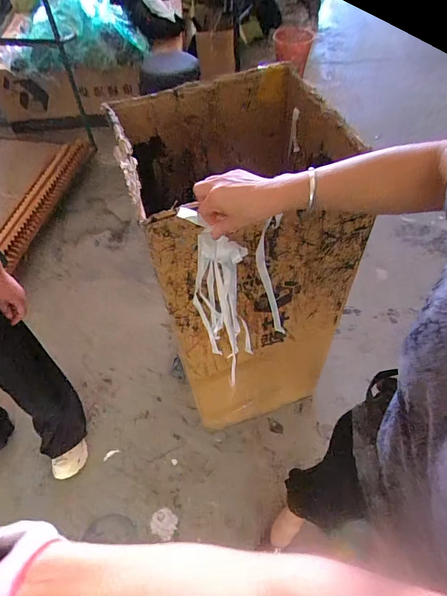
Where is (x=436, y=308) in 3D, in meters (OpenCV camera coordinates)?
(0.166, 0.008, 0.293)

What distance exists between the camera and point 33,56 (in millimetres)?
1921

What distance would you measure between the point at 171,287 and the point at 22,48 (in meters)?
1.890

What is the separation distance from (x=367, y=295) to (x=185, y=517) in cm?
109.2

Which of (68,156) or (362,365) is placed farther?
(68,156)

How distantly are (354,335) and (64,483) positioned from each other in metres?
1.236

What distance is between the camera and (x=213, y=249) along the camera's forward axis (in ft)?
2.043

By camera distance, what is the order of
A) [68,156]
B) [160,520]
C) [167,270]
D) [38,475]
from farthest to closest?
[68,156] → [38,475] → [160,520] → [167,270]

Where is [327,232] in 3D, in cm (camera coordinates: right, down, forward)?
(19.6, -12.3, 70.6)

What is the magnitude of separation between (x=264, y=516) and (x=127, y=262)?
1330mm

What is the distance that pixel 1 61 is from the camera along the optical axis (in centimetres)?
202.7

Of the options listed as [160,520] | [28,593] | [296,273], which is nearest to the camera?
[28,593]

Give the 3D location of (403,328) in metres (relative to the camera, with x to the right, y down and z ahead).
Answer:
(0.770, 0.132, 1.605)

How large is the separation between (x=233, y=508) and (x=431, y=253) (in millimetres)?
1293

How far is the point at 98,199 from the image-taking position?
2.021 metres

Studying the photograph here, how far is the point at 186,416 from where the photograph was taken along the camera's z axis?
54.41 inches

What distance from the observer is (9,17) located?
85.23 inches

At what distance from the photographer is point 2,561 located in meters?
0.340

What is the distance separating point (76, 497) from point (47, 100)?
2.332 metres

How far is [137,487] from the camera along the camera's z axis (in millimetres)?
1222

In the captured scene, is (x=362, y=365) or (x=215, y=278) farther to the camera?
(x=362, y=365)

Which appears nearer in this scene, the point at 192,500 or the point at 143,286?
the point at 192,500

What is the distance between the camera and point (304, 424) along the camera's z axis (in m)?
1.340
